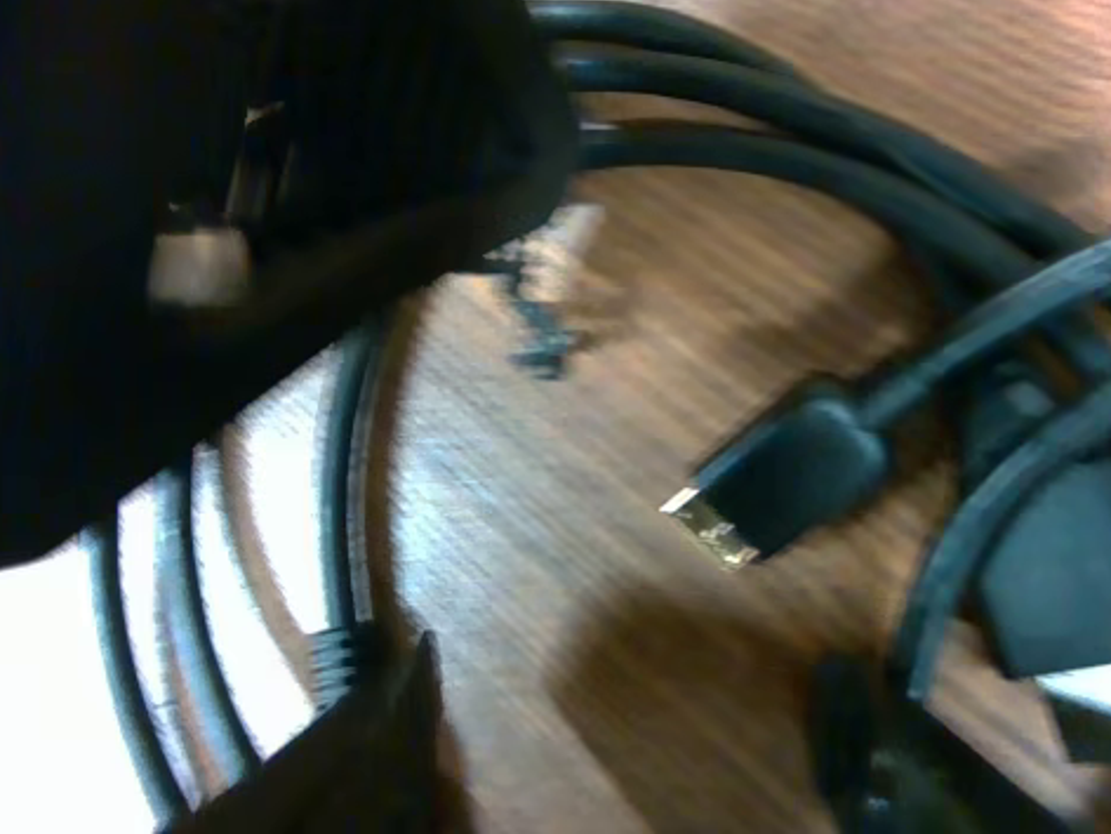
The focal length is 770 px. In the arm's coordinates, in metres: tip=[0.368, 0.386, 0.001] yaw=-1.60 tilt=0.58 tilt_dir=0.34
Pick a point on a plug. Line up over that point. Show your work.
Plug: at (801, 470)
Spot straight below the gripper: (651, 670)
Gap right in the image ≈ 0.021 m
Gap up in the image ≈ 0.027 m
Image right, in the arm's axes = (cos(yaw), sin(yaw)) = (cos(-1.60), sin(-1.60)) = (-0.029, -1.000)
Image up, in the arm's axes = (-sin(yaw), cos(yaw)) = (1.000, -0.029)
Move = gap right × image right + gap up × image up = 0.021 × (-0.029, -1.000) + 0.027 × (1.000, -0.029) = (0.026, -0.022) m
Target = tip + move = (0.368, 0.386) + (0.026, -0.022) = (0.394, 0.364) m
Length of the move = √(0.026² + (-0.022)²) = 0.034 m
Lined up before the move (within 0.02 m)? 0.034 ≥ 0.02, so no
